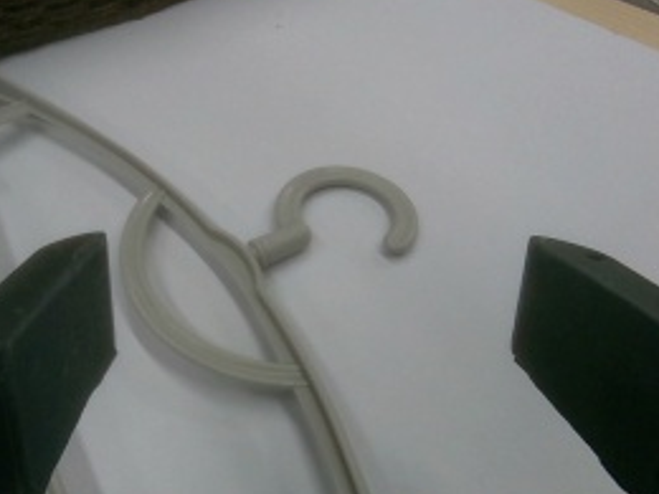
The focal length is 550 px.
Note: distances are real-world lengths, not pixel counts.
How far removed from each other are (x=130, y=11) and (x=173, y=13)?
0.030 m

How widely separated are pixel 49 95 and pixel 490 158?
253 mm

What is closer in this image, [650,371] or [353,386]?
[650,371]

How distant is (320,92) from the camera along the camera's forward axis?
0.326m

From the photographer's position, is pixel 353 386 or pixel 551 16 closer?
pixel 353 386

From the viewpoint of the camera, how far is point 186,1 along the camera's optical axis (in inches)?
15.41

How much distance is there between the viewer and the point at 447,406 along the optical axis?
0.674 ft

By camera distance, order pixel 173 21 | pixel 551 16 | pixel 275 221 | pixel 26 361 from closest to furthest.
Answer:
pixel 26 361, pixel 275 221, pixel 173 21, pixel 551 16

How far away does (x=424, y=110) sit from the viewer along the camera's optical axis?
32.1 cm

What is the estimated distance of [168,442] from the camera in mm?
186

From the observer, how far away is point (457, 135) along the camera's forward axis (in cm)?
30.8

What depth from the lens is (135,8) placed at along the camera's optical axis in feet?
1.199

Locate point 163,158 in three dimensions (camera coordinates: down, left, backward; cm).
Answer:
(-4.6, 8.7, -27.9)

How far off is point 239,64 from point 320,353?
20.8 centimetres

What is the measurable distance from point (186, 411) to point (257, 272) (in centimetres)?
6.1

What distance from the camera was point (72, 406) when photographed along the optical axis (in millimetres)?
79

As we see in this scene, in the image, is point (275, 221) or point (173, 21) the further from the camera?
point (173, 21)

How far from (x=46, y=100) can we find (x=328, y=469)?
260 millimetres

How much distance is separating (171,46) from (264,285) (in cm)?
20.9

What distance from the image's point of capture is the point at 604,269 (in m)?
0.090

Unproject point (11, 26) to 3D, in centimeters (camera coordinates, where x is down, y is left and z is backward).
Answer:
(-13.9, 20.0, -31.9)

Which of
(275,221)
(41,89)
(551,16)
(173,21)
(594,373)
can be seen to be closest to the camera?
(594,373)

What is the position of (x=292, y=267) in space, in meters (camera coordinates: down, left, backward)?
(0.009, 0.017, -0.240)
